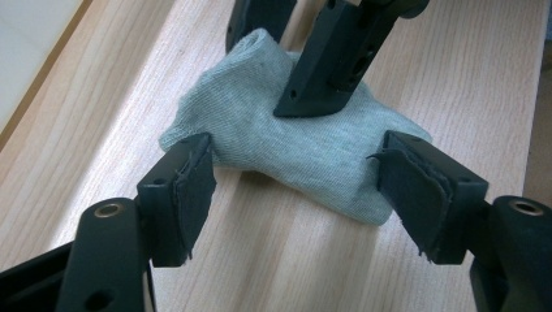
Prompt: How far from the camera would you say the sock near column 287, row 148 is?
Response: 0.09 m.

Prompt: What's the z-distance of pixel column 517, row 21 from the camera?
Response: 0.13 m.

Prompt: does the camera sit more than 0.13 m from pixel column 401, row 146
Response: Nope.

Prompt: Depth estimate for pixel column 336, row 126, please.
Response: 0.09 m.

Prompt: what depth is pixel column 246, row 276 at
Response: 0.11 m.

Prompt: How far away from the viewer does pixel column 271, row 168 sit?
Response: 0.09 m.

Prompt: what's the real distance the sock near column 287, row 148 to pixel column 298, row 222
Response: 0.04 m.

